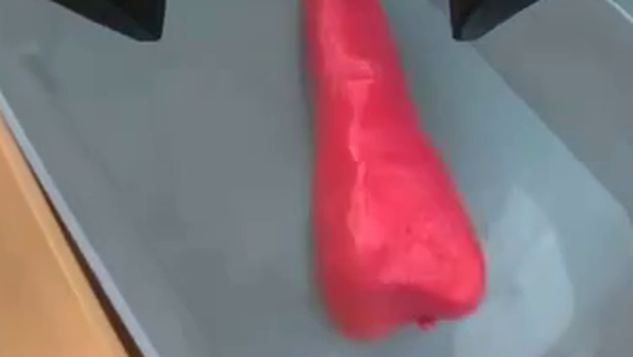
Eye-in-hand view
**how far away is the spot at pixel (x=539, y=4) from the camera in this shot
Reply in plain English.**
Along the camera's viewing axis, the spot at pixel (x=539, y=4) is 17.8 centimetres out.

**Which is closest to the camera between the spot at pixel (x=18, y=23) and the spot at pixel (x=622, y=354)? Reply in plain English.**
For the spot at pixel (x=18, y=23) versus the spot at pixel (x=622, y=354), closer to the camera is the spot at pixel (x=622, y=354).

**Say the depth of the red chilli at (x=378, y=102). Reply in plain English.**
The red chilli at (x=378, y=102) has a depth from the camera of 17.4 centimetres.

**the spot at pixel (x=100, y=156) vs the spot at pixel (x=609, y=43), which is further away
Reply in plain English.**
Out of the spot at pixel (x=100, y=156) and the spot at pixel (x=609, y=43), the one further from the camera is the spot at pixel (x=100, y=156).

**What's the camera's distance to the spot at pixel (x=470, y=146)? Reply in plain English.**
The spot at pixel (x=470, y=146) is at a depth of 19.7 centimetres.

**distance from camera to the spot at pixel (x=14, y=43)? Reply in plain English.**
The camera depth at the spot at pixel (x=14, y=43) is 19.6 centimetres.

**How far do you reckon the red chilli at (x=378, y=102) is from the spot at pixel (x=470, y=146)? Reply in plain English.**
From the red chilli at (x=378, y=102) to the spot at pixel (x=470, y=146) it is 4.1 centimetres.

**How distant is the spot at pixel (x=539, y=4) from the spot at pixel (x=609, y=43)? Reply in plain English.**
Straight-line distance, the spot at pixel (x=609, y=43) to the spot at pixel (x=539, y=4): 2.5 centimetres.

